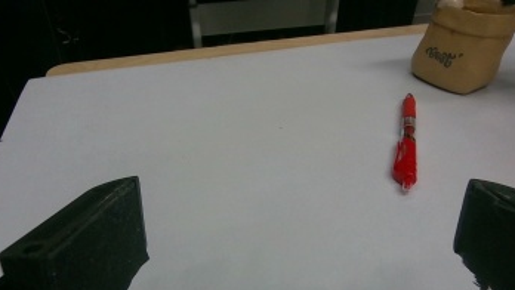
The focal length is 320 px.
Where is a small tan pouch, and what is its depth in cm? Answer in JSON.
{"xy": [455, 62], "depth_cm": 32.1}
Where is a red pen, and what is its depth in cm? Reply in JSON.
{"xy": [406, 163], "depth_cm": 22.9}
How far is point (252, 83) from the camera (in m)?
0.348
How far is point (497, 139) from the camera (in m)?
0.272
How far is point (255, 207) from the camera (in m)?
0.208
